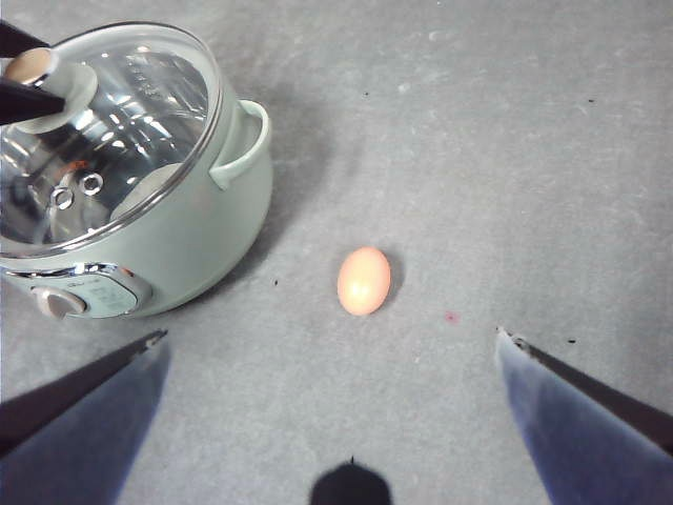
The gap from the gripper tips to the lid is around 425 millimeters.
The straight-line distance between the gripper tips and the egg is 250 millimeters.
